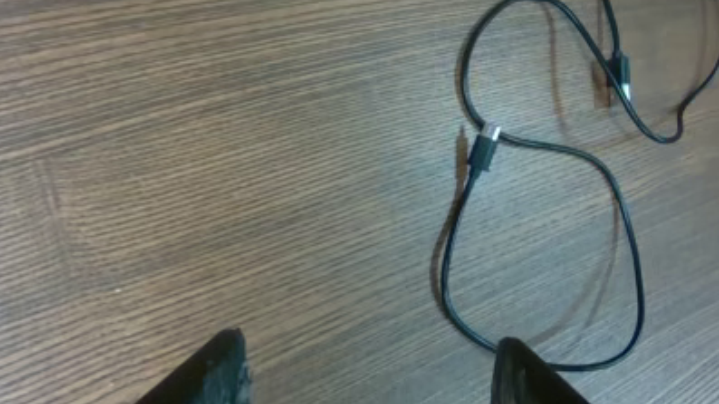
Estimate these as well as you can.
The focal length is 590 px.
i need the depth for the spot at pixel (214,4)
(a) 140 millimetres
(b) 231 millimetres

(b) 231 millimetres

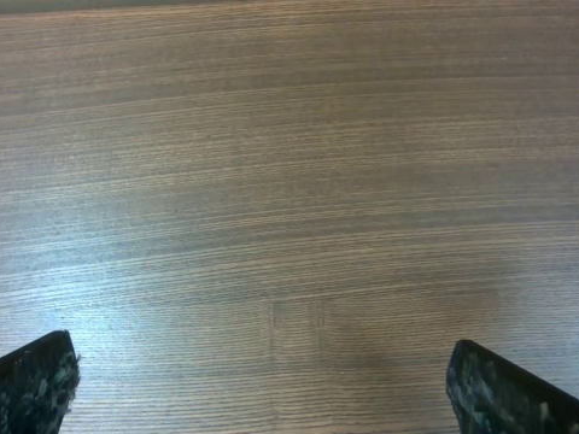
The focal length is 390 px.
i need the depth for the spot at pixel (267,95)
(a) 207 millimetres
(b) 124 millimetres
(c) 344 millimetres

(c) 344 millimetres

